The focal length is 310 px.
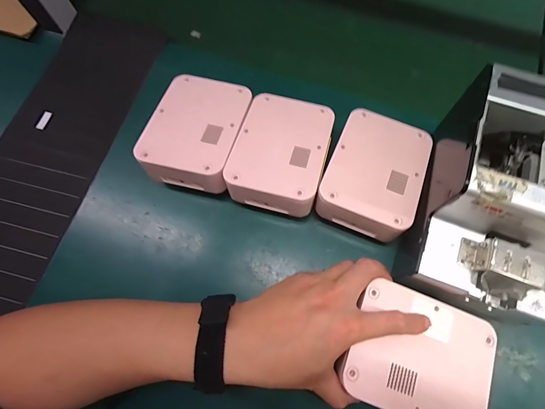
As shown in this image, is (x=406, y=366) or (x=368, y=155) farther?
(x=368, y=155)

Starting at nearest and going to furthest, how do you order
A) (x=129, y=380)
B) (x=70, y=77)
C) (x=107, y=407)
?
(x=129, y=380) < (x=107, y=407) < (x=70, y=77)

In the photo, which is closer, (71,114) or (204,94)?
(204,94)

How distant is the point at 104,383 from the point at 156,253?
0.137 metres

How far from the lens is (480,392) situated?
263 millimetres

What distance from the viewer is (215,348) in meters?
0.237

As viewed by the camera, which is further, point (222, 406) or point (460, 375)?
point (222, 406)

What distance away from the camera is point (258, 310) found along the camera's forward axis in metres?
0.261

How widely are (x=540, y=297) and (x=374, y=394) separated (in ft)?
0.522

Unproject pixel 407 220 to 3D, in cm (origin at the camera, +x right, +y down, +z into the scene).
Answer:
(13.2, 1.5, 29.7)

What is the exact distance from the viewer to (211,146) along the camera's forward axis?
340 millimetres

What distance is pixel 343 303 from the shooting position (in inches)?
9.94

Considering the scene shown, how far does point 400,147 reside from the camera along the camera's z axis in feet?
1.081

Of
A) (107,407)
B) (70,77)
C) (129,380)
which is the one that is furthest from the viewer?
(70,77)

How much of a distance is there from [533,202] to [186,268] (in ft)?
1.086

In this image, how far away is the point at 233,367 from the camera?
0.776 ft

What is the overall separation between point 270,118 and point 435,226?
20.6 cm

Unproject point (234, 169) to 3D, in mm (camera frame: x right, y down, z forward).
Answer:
(-38, -37, 328)

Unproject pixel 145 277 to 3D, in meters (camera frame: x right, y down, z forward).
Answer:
(-0.136, 0.078, 0.362)

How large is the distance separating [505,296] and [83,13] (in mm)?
640

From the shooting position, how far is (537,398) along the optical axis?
0.296m

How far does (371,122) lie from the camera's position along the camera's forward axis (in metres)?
0.343

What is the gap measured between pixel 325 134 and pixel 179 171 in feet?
0.536
